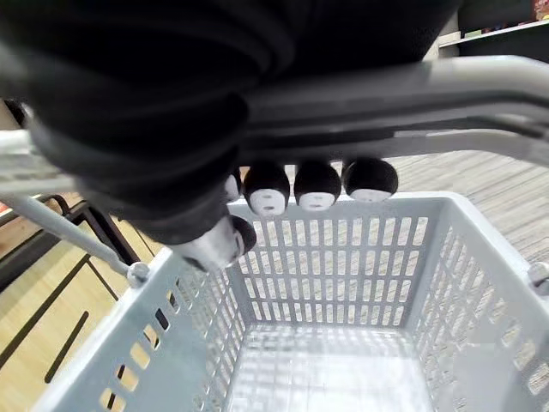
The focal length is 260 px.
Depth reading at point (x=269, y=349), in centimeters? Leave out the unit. 32.9
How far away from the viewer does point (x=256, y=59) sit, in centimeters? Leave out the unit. 5.1
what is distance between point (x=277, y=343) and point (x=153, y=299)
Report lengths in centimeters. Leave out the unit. 19.9
